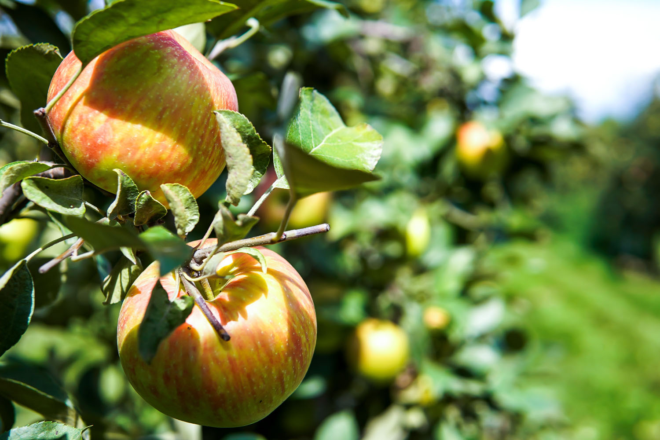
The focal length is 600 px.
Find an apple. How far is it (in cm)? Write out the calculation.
Pixel: (216, 361)
Endpoints: (130, 381), (313, 308)
Apparent span = √((313 − 130)² + (381 − 308)²) = 197 px
Actual span ≈ 8.1 cm
Distance from the camera = focal length × actual span / apparent span = 600 × 8.1 / 197 = 24.7 cm
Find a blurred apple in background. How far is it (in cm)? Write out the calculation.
Pixel: (379, 350)
Endpoints: (372, 318), (386, 382)
Apparent span = √((386 − 372)² + (382 − 318)²) = 66 px
Actual span ≈ 7.7 cm
Distance from the camera = focal length × actual span / apparent span = 600 × 7.7 / 66 = 70.0 cm
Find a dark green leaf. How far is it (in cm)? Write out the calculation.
Pixel: (315, 172)
Endpoints: (277, 152), (376, 179)
Apparent span = √((376 − 277)² + (179 − 152)²) = 103 px
Actual span ≈ 3.5 cm
Distance from the camera = focal length × actual span / apparent span = 600 × 3.5 / 103 = 20.4 cm
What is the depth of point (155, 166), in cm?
25.0
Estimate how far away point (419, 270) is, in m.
0.806
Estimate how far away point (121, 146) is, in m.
0.245
